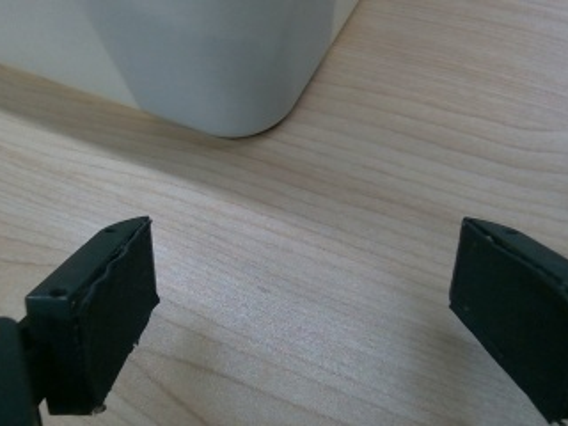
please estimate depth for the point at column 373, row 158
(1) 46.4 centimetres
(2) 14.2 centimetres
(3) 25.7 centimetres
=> 2
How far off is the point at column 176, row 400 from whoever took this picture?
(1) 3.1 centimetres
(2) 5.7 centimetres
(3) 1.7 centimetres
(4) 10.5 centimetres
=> 4
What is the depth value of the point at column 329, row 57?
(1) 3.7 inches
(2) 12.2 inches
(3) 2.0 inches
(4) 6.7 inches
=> 4
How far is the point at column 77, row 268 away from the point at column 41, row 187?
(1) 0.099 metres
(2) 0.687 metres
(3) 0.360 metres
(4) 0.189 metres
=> 1
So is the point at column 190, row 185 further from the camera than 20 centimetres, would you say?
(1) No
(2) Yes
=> 1
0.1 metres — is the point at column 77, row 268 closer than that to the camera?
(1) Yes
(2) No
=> 1
